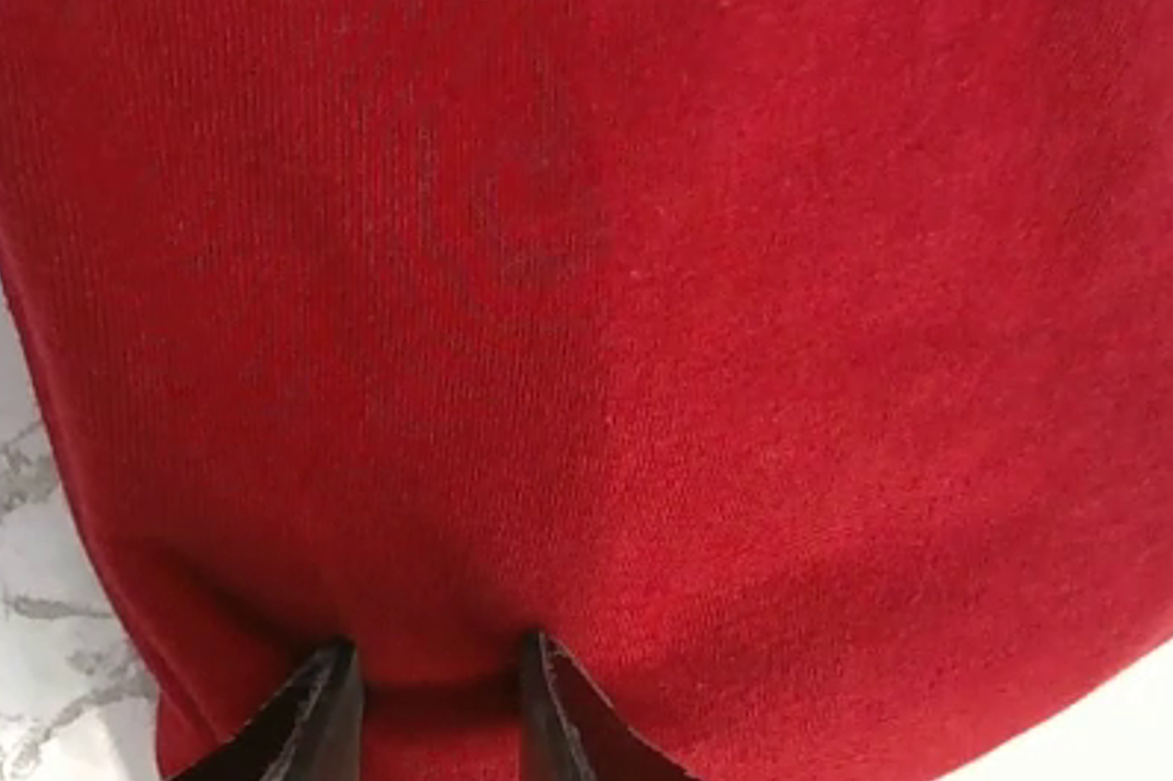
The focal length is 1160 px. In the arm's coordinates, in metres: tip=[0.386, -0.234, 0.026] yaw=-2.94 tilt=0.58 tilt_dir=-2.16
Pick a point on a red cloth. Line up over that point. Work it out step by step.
Red cloth: pixel (776, 257)
Going straight down, the gripper lands at: (430, 665)
Error right in the image ~ 0.041 m
Error up in the image ~ 0.051 m
Image right, in the arm's axes = (cos(yaw), sin(yaw)) = (cos(-2.94), sin(-2.94)) = (-0.980, -0.200)
Image up, in the arm's axes = (-sin(yaw), cos(yaw)) = (0.200, -0.980)
Move = error right * image right + error up * image up = 0.041 * (-0.980, -0.200) + 0.051 * (0.200, -0.980) = (-0.030, -0.058) m
Target = tip + move = (0.386, -0.234) + (-0.030, -0.058) = (0.356, -0.292) m
Distance to move = sqrt((-0.030)**2 + (-0.058)**2) = 0.065 m
Lined up before moving (within 0.02 m)? 0.065 >= 0.02, so no
